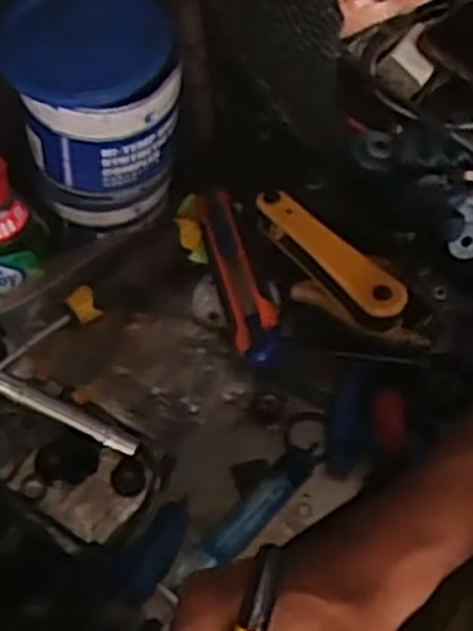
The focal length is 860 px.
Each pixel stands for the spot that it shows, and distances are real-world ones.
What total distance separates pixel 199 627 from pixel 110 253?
12.61 inches

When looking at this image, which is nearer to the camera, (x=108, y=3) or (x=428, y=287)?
(x=108, y=3)

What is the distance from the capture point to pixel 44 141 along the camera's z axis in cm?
53.3

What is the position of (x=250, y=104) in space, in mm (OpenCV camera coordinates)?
(9, -152, 631)

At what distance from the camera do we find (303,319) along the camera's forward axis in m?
0.62

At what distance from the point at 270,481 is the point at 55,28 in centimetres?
30.9

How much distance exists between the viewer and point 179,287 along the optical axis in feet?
2.04

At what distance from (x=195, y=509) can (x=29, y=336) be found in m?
0.17

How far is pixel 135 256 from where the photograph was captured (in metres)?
0.61

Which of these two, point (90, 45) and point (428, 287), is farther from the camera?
point (428, 287)

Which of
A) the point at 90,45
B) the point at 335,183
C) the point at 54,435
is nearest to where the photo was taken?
the point at 90,45

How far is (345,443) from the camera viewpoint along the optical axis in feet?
1.89

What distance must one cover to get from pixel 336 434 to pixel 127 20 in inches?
11.66

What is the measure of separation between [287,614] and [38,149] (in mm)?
337

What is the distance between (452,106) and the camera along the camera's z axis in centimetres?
68.3

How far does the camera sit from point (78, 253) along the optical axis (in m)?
0.60

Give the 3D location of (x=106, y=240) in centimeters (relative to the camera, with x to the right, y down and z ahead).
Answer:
(-9.3, -5.3, 60.4)

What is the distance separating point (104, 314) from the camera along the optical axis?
594 millimetres

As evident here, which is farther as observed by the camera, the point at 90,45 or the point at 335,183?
the point at 335,183

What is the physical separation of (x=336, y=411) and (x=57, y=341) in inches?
7.74

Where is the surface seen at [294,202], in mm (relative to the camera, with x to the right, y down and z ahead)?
(39, -79, 610)

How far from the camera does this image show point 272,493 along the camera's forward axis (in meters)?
0.55

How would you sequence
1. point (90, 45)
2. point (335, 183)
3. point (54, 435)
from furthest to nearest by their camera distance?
point (335, 183) → point (54, 435) → point (90, 45)
